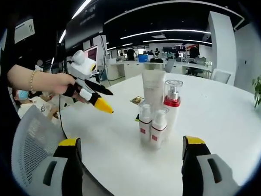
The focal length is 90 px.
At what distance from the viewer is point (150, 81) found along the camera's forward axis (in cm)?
20.7

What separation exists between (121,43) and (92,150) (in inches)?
229.69

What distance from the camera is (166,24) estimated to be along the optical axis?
2.954 meters

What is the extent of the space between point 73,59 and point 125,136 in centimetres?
28.1

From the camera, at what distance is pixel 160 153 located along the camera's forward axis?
196 mm

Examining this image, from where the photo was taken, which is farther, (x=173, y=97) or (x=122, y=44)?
(x=122, y=44)

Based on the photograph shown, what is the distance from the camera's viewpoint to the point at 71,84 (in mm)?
232

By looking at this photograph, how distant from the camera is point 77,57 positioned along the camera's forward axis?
0.203 m

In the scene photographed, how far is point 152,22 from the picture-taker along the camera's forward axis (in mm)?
2976

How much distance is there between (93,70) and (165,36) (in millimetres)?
6065

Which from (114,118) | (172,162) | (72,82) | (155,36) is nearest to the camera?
(172,162)

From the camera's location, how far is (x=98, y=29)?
1.564ft

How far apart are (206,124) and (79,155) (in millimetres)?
374

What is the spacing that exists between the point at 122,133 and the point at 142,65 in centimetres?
263.3

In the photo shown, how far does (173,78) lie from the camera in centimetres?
79.8

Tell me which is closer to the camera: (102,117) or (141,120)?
(141,120)

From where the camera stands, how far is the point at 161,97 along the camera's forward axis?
205 millimetres

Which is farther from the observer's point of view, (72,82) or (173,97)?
(72,82)

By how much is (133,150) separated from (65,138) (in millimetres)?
264

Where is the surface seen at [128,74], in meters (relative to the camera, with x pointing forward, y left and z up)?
(3.120, 0.076, 0.806)

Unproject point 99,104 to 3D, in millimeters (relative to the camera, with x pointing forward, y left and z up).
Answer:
(218, 76, -17)

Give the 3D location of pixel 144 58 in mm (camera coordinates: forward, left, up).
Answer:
(2738, -443, 1262)

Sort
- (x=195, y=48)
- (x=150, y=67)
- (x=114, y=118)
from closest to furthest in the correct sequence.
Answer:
(x=114, y=118)
(x=150, y=67)
(x=195, y=48)
